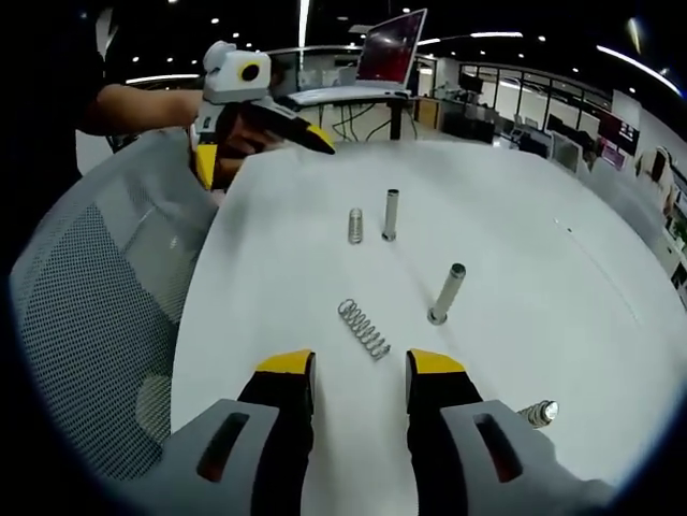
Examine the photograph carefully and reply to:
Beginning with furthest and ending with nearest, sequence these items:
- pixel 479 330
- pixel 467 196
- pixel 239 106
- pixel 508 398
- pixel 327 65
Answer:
1. pixel 327 65
2. pixel 467 196
3. pixel 239 106
4. pixel 479 330
5. pixel 508 398

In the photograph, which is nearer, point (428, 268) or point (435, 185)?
point (428, 268)

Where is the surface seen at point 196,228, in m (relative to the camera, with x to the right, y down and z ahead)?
(-0.220, -0.037, 0.268)

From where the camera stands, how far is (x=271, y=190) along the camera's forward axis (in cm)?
35.6

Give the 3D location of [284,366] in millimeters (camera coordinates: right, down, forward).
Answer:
(-30, 50, 91)

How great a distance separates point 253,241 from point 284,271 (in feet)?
0.231

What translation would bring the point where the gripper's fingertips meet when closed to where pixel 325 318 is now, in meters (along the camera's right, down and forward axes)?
(-0.025, -0.010, 0.053)

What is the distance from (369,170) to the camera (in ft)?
1.352

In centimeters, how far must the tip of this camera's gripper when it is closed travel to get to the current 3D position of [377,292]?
8.0

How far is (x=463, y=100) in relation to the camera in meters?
3.812

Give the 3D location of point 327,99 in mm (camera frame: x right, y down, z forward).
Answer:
(-50, -319, 390)

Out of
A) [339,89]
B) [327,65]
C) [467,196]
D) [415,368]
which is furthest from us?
[327,65]

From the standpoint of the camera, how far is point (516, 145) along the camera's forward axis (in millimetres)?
3633

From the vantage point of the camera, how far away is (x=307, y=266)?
224 mm

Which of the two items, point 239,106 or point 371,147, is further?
point 371,147

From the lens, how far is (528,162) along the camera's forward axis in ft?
1.994

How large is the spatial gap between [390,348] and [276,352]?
0.279 ft

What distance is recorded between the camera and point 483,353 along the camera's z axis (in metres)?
0.148

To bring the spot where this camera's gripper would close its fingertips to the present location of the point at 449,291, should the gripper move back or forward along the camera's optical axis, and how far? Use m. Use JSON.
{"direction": "forward", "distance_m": 0.022}

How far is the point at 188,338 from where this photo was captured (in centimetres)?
15.4

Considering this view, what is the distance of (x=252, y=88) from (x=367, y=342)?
0.291 meters

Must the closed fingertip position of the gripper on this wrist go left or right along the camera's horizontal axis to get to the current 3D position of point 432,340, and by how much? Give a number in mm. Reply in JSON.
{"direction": "right", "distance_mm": 58}

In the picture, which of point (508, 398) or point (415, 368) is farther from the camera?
point (508, 398)

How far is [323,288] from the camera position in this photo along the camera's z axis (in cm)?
20.2

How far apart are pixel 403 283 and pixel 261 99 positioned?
277 millimetres

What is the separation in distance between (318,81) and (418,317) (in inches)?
237.59

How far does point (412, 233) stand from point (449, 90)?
5.632m
